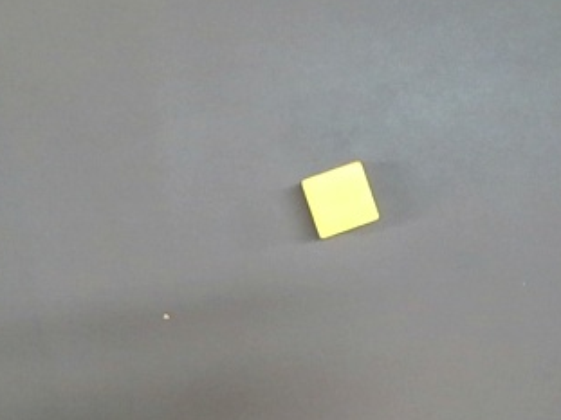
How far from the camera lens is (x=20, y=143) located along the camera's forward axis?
1.976ft

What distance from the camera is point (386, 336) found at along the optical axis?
0.59 metres

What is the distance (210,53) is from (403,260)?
0.776 feet

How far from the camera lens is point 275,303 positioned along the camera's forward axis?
1.962ft

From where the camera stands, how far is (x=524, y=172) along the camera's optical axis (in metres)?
0.58

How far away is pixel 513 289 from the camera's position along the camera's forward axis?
1.927 feet

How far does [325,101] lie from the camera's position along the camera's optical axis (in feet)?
1.93

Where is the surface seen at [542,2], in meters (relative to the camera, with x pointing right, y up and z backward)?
(0.213, 0.168, -0.576)

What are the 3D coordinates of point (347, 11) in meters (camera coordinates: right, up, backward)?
(0.055, 0.161, -0.585)

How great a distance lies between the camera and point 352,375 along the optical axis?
1.960ft

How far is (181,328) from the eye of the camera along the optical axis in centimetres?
60.3

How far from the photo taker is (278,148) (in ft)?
1.95

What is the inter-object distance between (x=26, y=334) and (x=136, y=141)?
19.5cm

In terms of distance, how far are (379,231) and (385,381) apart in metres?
0.13

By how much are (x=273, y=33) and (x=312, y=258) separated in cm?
18.9

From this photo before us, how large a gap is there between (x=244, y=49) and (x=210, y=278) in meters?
0.19

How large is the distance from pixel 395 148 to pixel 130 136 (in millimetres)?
223

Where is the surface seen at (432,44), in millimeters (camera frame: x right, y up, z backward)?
(125, 135, -583)
